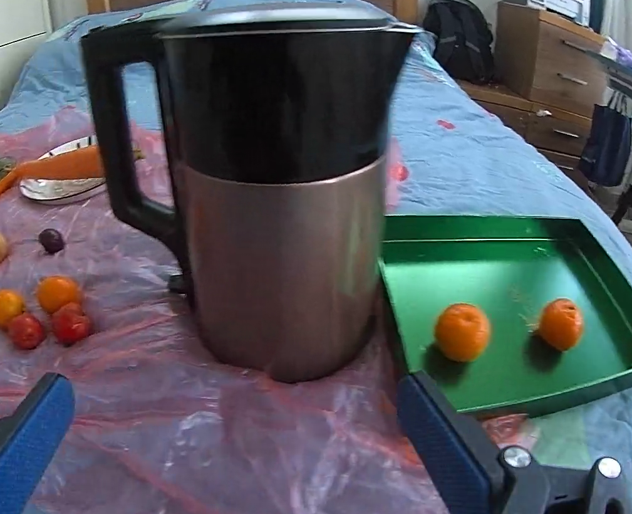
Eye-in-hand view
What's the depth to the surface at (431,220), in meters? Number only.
0.390
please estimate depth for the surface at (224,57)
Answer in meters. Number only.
0.147
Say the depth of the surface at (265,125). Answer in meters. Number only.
0.166
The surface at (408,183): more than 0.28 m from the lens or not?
Yes
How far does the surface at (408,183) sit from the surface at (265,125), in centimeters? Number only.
36.3
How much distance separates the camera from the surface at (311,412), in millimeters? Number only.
235
